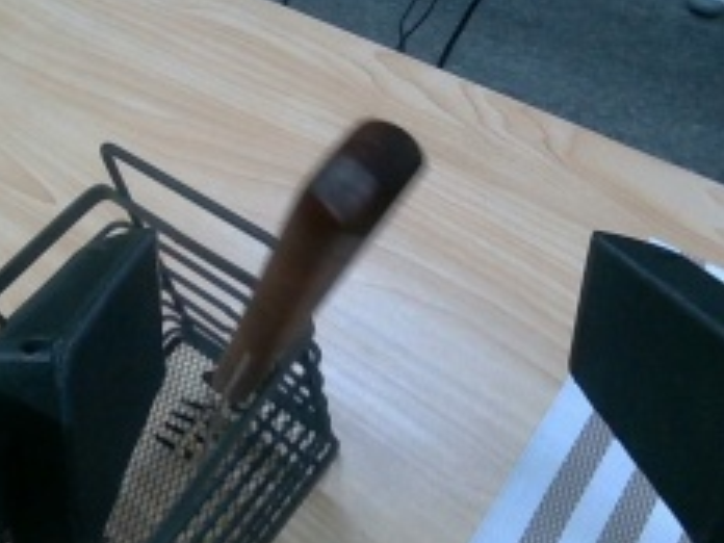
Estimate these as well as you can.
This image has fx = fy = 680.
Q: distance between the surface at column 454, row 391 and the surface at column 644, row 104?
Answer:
approx. 108.3 centimeters
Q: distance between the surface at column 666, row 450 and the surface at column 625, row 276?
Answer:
approx. 2.2 centimeters
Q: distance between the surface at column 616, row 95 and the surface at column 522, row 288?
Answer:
approx. 103.8 centimeters
